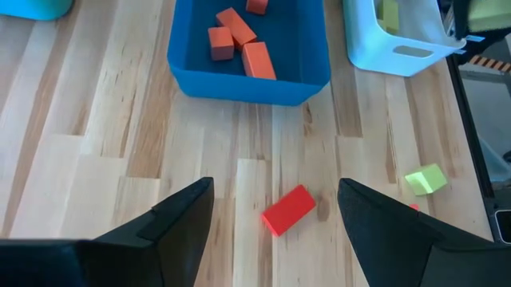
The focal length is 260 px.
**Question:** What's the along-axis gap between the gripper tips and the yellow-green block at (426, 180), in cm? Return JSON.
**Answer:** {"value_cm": 20.0}

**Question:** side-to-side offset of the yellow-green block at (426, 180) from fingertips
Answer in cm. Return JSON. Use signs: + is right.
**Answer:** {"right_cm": 20.8}

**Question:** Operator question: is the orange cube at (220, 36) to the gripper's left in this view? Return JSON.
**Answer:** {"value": true}

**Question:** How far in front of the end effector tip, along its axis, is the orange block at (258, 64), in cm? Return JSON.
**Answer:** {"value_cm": 25.4}

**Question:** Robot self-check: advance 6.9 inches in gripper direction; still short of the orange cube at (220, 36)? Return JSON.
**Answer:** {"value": true}

